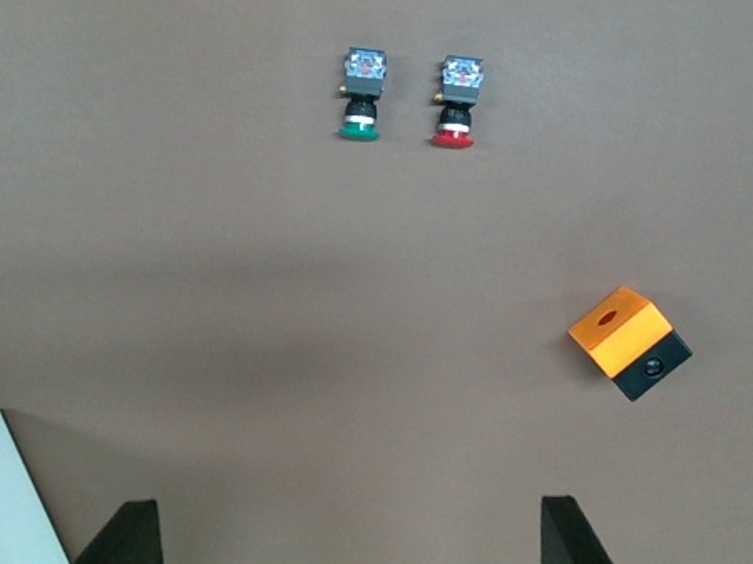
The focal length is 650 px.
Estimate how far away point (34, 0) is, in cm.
59.2
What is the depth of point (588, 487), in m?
0.689
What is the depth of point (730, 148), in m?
0.618
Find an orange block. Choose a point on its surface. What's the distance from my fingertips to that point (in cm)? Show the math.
Where the fingertips would meet: at (351, 509), depth ≈ 16.4 cm
Orange block: at (626, 325), depth ≈ 57.5 cm
Ahead = object depth − fingertip depth = 57.5 − 16.4 = 41.1 cm
Right of the fingertips ≈ 21.8 cm
Down from the fingertips ≈ -1.4 cm
Distance = √(ahead² + right² + down²) = √(41.1² + 21.8² + (-1.4)²) = 46.5 cm
